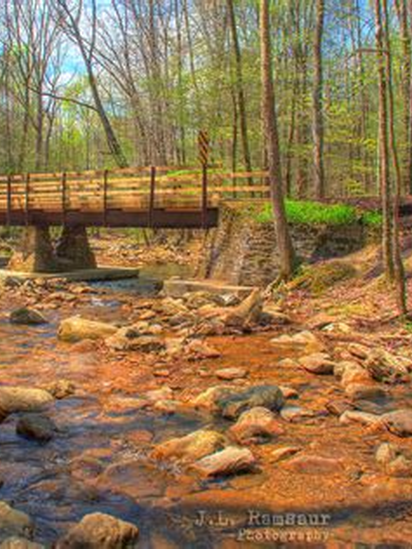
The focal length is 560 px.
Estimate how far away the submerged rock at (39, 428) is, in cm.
516.0
